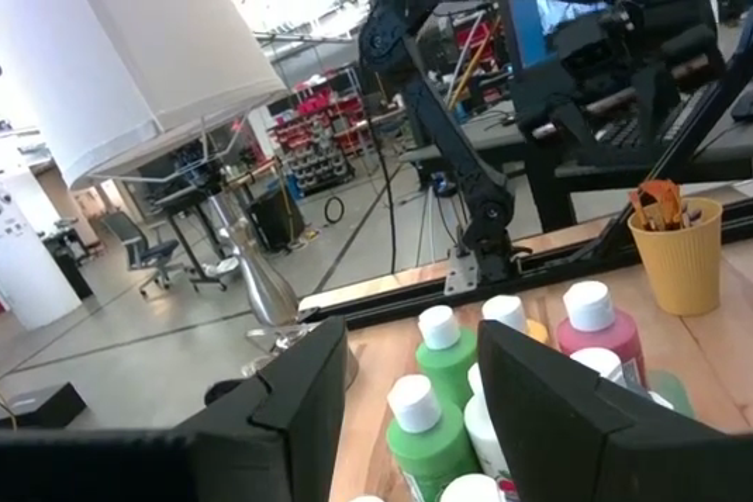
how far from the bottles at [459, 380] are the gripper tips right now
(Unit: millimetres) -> 237 mm
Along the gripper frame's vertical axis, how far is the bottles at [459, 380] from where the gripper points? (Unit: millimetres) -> down by 141 mm
